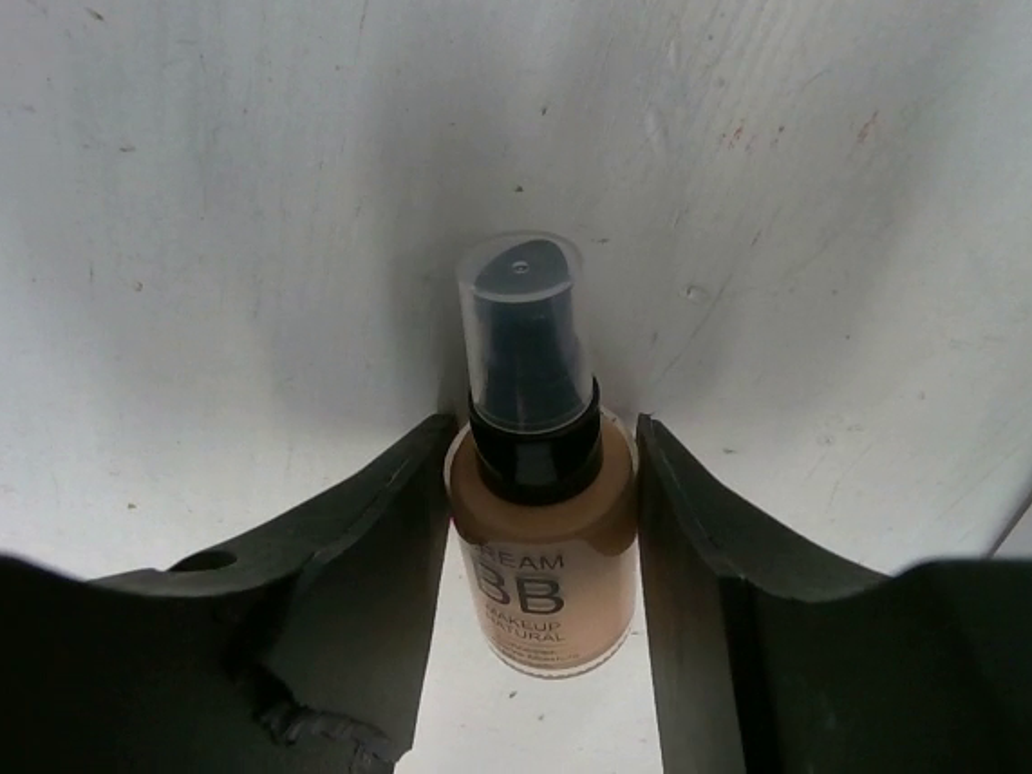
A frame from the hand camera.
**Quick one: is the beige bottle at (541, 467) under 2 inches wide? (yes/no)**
yes

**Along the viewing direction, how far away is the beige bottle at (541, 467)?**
roughly 11.8 centimeters

